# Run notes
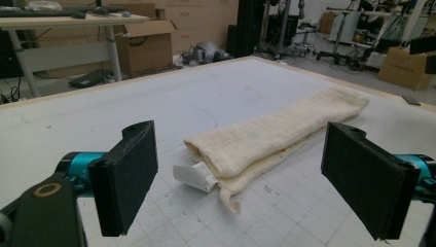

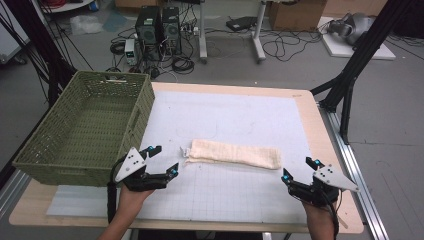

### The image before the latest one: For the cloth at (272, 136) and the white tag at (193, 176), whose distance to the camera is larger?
cloth

